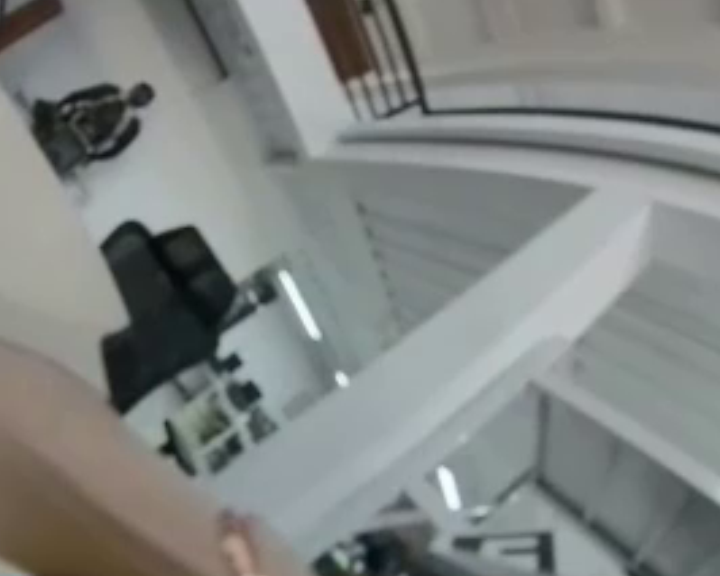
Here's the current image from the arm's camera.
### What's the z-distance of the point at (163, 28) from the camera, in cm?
About 318.6 cm

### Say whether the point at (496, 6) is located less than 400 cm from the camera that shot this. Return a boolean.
False

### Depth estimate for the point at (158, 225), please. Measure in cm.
About 366.8 cm

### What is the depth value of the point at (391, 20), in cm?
About 337.2 cm

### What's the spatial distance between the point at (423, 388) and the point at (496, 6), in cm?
About 588.0 cm

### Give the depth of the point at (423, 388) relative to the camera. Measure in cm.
About 93.1 cm

